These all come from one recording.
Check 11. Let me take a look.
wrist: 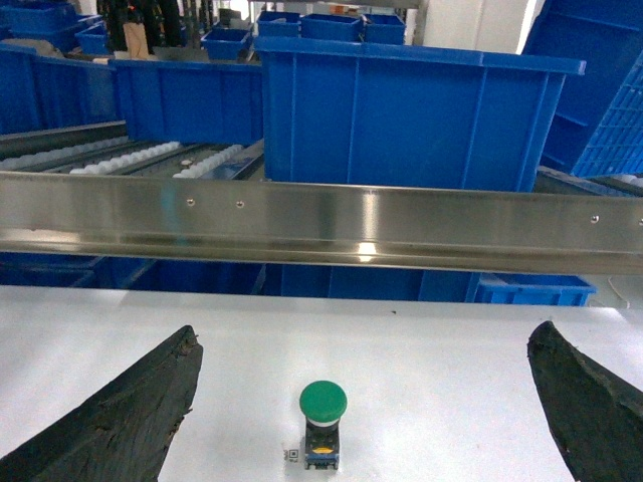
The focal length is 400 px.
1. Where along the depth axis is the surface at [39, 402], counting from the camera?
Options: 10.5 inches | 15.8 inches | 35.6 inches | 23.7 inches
15.8 inches
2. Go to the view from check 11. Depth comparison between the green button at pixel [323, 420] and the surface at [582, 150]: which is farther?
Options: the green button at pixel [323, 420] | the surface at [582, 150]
the surface at [582, 150]
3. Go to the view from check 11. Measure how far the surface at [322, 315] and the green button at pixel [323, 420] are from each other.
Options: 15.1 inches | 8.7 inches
8.7 inches
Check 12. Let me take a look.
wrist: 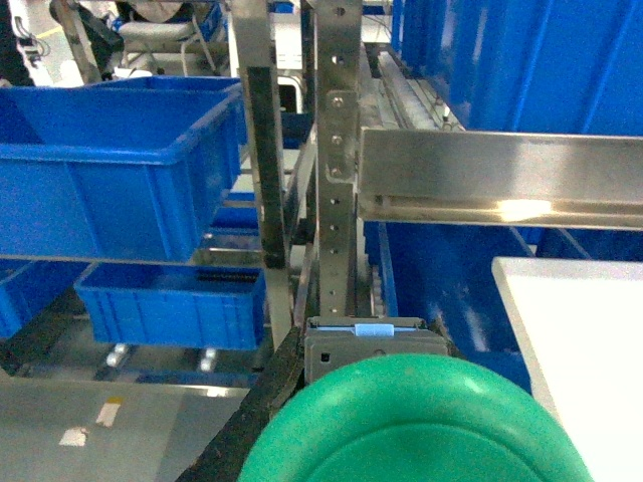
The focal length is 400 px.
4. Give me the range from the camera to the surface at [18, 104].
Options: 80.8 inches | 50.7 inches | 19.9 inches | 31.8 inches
31.8 inches
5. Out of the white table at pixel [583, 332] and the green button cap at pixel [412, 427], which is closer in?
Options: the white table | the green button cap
the green button cap
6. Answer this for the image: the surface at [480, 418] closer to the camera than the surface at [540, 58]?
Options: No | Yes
Yes
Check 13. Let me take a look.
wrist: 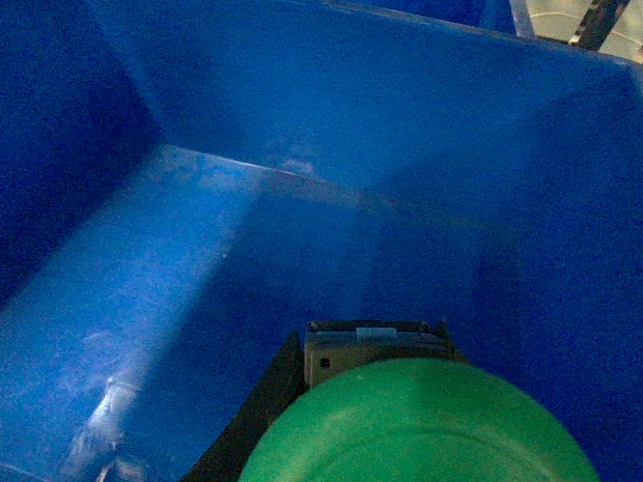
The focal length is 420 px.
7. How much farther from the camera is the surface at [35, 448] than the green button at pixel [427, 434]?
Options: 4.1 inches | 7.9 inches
7.9 inches
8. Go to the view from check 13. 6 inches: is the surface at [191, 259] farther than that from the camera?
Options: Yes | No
Yes
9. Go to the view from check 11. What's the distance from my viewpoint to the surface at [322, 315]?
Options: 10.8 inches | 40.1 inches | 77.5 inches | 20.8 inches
20.8 inches
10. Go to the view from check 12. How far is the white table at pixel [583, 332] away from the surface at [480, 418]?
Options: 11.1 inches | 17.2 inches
17.2 inches
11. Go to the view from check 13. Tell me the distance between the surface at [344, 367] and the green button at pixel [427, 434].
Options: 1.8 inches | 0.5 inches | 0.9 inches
0.9 inches
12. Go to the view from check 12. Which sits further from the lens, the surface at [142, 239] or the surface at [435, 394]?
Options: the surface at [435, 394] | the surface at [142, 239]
the surface at [142, 239]
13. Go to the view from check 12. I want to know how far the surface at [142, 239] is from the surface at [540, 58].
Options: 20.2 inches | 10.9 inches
20.2 inches
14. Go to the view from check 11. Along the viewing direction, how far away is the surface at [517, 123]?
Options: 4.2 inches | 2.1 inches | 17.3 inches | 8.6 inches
17.3 inches
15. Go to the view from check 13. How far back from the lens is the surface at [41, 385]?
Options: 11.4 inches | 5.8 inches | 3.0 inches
11.4 inches
